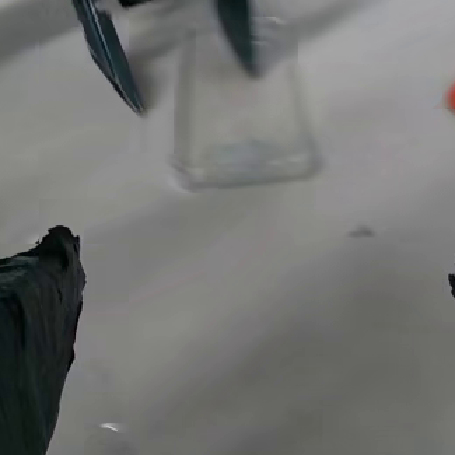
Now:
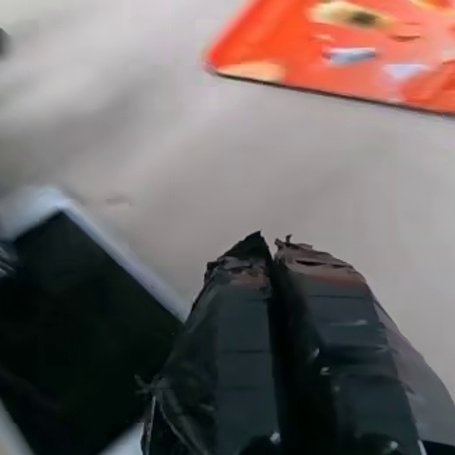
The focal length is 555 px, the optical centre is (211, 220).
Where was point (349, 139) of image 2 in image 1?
out of view
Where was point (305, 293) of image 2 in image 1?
on the gripper
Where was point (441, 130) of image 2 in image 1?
out of view
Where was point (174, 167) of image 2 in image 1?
[421, 210]
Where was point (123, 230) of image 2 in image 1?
[373, 264]
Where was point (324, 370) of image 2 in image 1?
on the gripper
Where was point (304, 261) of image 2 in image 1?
on the gripper
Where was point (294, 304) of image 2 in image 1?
on the gripper
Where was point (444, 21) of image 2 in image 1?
out of view
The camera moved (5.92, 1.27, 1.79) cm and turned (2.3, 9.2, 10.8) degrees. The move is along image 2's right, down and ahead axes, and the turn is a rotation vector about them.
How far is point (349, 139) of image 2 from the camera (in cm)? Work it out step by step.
Same point in image 1: out of view, so can't triangulate
Estimated depth: about 20.2 cm
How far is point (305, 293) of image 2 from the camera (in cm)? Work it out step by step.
Same point in image 1: it moves with the camera, so can't triangulate
Estimated depth: about 7.2 cm
